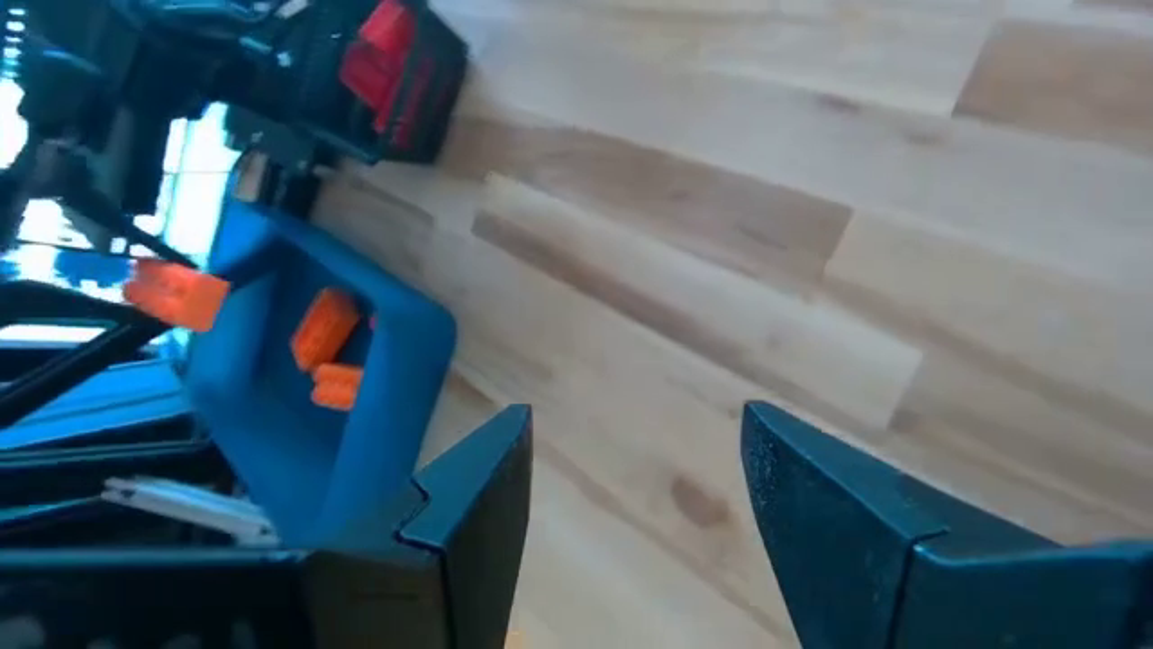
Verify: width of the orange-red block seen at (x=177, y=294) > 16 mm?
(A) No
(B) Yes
(B) Yes
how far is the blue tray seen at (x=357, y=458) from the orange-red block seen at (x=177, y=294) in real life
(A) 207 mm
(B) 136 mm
(B) 136 mm
